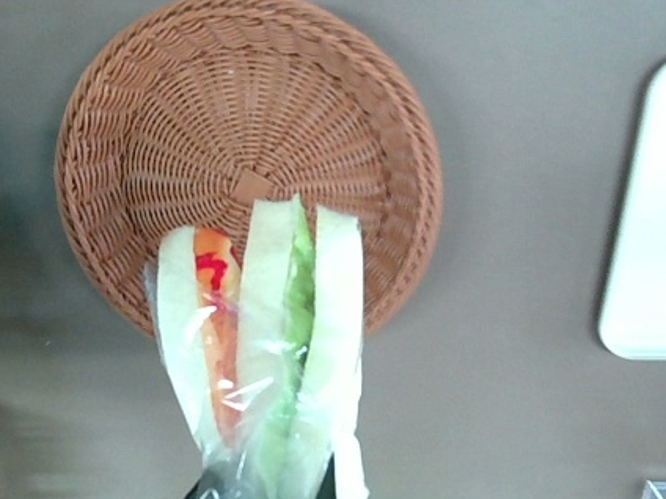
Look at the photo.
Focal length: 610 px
Of the basket at column 247, row 145 and the sandwich at column 263, row 347, the one sitting further away is the basket.
Of the point at column 429, row 29 and the point at column 355, row 226, the camera is closer to the point at column 355, row 226.
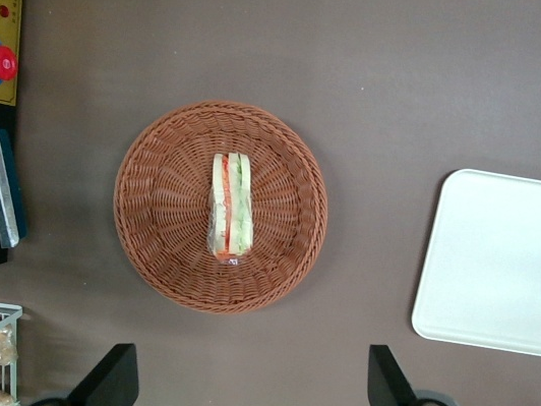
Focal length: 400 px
Of the sandwich at column 230, row 205 and the basket at column 162, row 230, the one sitting further away is the basket.
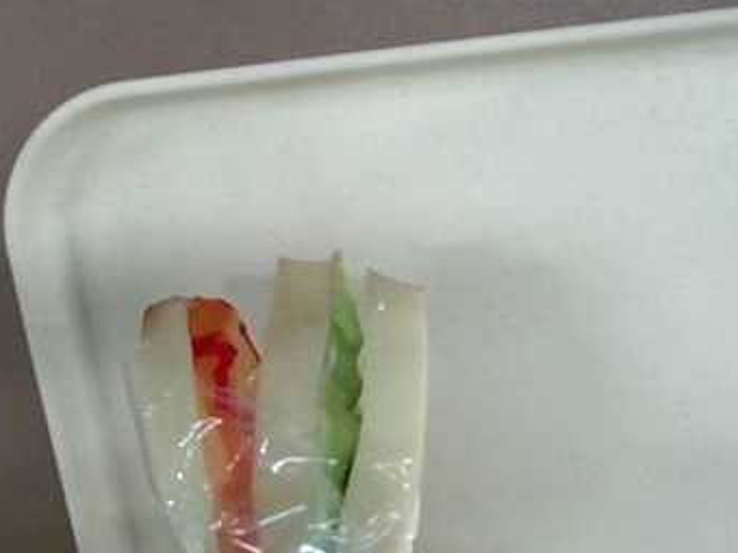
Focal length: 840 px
Of the tray at column 708, row 278 and the sandwich at column 291, row 473, the one sitting further away is the tray.
